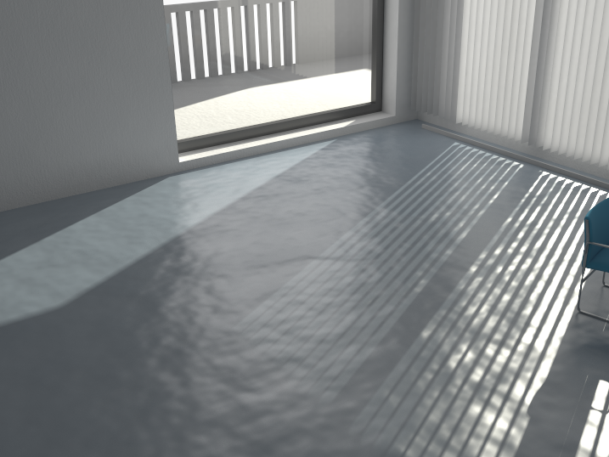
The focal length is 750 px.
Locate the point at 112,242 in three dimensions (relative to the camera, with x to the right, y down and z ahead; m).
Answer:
(-1.61, 0.12, 6.43)

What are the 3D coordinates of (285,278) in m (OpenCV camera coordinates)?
(-0.14, 0.38, 5.76)

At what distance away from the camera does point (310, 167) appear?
809cm

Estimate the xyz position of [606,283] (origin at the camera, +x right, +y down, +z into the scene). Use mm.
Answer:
(2273, 411, 5550)

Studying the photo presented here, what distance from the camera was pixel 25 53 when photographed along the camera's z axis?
681 cm

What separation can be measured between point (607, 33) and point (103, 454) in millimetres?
5923

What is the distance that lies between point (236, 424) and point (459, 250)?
2.73 meters

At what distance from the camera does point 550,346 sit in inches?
188

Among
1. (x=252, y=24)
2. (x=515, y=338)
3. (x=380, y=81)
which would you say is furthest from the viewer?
(x=380, y=81)

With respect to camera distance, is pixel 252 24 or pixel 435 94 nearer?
pixel 252 24

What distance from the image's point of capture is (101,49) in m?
7.17

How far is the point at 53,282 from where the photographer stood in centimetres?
578

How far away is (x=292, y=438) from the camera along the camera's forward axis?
4031mm

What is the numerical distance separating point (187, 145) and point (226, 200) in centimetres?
130

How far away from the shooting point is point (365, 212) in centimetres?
691

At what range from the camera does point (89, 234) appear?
659 centimetres

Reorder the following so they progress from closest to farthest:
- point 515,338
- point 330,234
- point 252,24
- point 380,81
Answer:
point 515,338 → point 330,234 → point 252,24 → point 380,81

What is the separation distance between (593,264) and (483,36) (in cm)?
408

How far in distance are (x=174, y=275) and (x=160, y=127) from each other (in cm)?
241

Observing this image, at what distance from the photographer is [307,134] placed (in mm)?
8855

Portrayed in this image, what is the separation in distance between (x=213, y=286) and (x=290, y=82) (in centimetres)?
390

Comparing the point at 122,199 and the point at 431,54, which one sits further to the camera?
the point at 431,54

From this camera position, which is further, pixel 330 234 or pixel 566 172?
pixel 566 172
